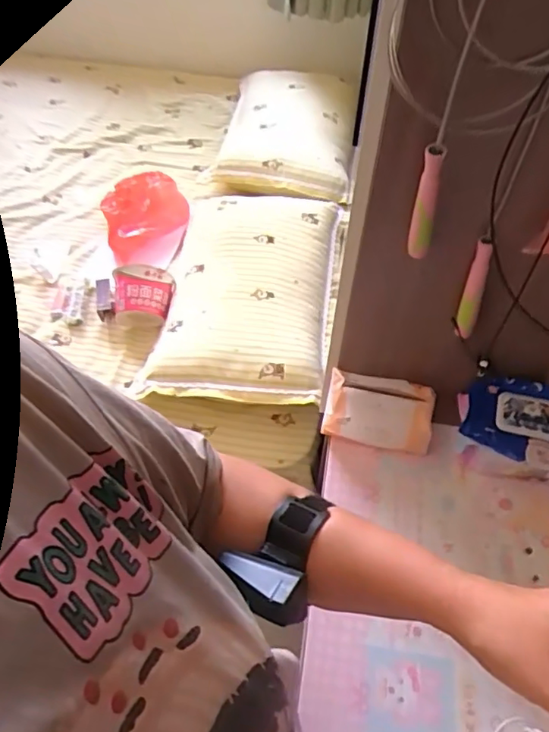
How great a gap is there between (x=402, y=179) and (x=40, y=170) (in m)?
1.478

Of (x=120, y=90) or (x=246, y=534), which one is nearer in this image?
(x=246, y=534)

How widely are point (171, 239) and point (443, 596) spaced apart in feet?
4.266

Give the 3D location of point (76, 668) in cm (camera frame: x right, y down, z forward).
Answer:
(-7.8, 11.9, 22.2)

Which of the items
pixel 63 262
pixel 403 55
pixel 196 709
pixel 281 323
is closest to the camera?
pixel 196 709

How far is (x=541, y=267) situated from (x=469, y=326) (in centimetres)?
11.1

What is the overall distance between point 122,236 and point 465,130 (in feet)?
3.634

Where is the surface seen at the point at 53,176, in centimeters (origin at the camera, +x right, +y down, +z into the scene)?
(-66.8, -57.4, 171.1)

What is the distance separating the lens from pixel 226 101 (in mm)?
1879

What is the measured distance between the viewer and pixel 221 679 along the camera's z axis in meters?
0.279

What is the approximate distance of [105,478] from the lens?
280 millimetres

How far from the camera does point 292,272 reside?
4.291 feet

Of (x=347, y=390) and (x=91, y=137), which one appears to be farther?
(x=91, y=137)

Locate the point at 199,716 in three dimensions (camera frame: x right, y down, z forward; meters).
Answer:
(-0.035, 0.162, 0.262)

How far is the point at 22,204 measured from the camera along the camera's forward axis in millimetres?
1594

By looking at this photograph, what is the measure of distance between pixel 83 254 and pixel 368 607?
132.9cm

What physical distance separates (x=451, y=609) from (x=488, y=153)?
392 mm

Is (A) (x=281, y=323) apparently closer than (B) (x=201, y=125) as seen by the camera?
Yes

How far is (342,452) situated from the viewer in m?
0.879

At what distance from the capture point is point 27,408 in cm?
26.4

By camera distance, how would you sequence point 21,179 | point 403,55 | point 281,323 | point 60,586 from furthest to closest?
1. point 21,179
2. point 281,323
3. point 403,55
4. point 60,586

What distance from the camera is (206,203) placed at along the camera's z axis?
59.69 inches

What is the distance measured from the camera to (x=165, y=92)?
6.404 ft
